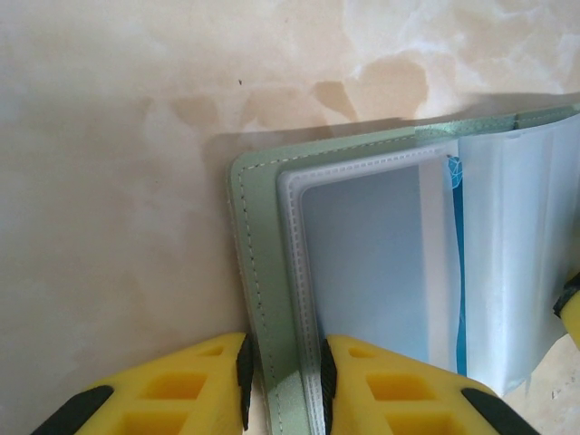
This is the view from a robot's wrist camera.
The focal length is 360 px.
Ranking pixel (89, 270) and pixel (310, 416) by depth, the farther comes out as pixel (310, 416).
For pixel (486, 95) versus pixel (301, 294), the deeper object is pixel (486, 95).
In camera coordinates, pixel (499, 120) has a depth of five inches.
Seen from the camera, pixel (259, 415) lies at a depth of four inches.
